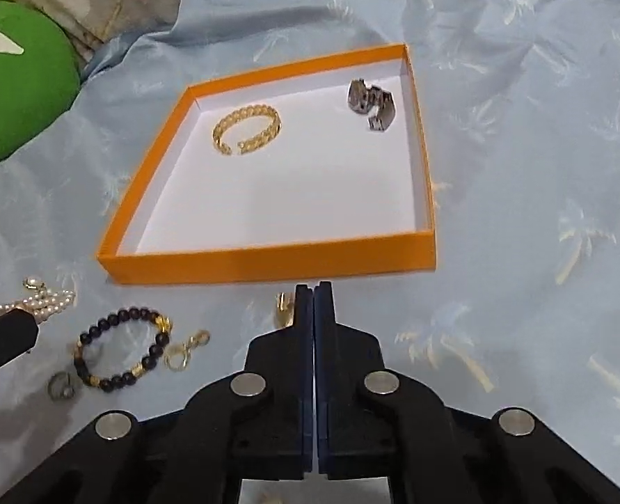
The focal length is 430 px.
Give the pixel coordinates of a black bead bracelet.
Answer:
(123, 351)

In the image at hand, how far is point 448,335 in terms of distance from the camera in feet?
0.646

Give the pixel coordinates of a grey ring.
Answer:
(62, 386)

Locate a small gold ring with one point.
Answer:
(175,359)

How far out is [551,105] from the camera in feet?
0.862

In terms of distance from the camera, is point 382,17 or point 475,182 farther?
point 382,17

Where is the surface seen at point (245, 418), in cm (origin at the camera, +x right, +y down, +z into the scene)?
(-1.2, 3.2, 7.8)

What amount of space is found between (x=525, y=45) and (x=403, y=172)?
0.549 ft

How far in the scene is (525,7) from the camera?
1.019 ft

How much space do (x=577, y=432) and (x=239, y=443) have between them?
152mm

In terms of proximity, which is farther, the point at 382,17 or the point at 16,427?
the point at 382,17

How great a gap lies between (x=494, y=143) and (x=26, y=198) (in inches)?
17.68

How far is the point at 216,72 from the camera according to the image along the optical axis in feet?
1.417

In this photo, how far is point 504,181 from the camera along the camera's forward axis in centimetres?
24.2

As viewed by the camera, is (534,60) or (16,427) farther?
(534,60)

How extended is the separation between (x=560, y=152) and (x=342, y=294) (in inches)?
6.63

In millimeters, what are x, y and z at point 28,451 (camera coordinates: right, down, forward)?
(-170, 130, 204)

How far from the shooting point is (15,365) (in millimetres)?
250

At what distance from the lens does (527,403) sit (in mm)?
163

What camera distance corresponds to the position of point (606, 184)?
0.214 meters
